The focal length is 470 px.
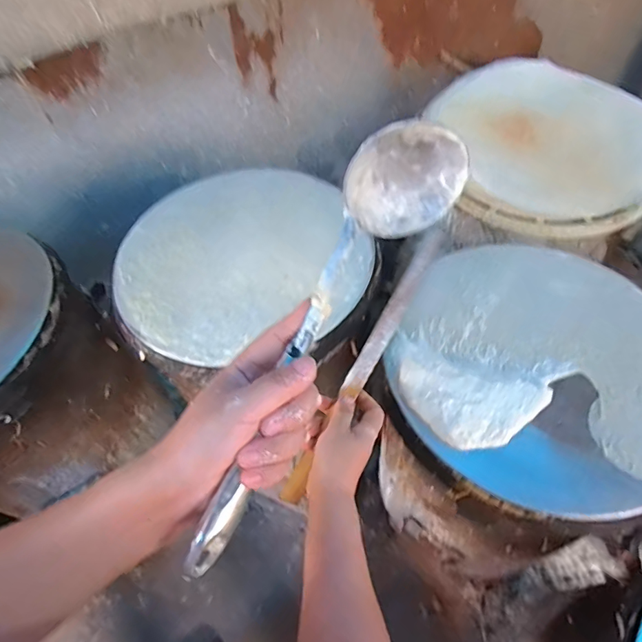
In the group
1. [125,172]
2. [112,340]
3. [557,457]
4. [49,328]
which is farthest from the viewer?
[125,172]

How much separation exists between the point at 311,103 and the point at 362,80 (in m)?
0.125

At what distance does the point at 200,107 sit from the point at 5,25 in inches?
13.02

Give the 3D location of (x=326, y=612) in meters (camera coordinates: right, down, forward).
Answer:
(0.004, 0.236, 0.377)

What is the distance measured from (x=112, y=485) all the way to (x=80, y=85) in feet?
2.617

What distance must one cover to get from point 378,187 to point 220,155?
0.763m

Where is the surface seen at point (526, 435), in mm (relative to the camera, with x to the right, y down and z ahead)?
(226, 126, 513)

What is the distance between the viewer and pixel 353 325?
619 millimetres

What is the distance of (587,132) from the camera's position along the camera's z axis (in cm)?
79.6

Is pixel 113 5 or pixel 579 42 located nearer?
pixel 113 5

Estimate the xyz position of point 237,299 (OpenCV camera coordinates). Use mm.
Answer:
(-111, -29, 623)

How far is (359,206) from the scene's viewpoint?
1.166ft

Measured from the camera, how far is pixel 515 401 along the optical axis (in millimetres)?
521

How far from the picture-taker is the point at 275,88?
3.198 feet

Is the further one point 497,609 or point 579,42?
point 579,42

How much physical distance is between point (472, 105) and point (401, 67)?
29.5cm

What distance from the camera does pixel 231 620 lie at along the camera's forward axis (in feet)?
3.805

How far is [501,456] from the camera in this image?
502 millimetres

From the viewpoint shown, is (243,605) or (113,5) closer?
(113,5)

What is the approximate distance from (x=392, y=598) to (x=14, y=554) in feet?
3.794

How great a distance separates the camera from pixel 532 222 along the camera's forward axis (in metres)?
0.734

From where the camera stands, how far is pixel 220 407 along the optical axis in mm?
275

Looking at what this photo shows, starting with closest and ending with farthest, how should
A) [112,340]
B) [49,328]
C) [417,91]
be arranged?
[49,328]
[112,340]
[417,91]
